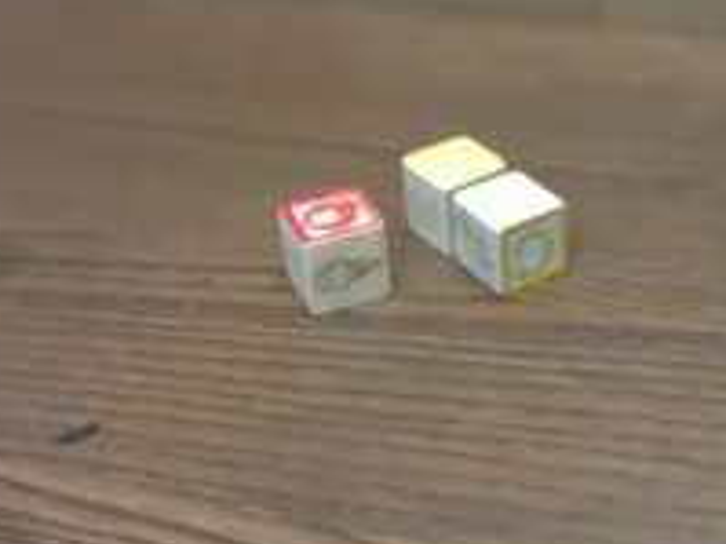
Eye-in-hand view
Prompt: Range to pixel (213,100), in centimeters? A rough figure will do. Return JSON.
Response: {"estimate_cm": 59}

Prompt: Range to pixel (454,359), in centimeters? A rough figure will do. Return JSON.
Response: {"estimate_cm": 40}

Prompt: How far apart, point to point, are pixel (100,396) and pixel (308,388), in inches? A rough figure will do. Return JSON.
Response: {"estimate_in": 3}

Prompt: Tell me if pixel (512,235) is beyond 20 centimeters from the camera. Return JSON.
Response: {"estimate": true}

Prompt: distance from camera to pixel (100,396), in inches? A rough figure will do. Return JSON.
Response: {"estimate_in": 16}

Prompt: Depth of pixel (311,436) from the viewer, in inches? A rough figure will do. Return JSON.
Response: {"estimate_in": 15}

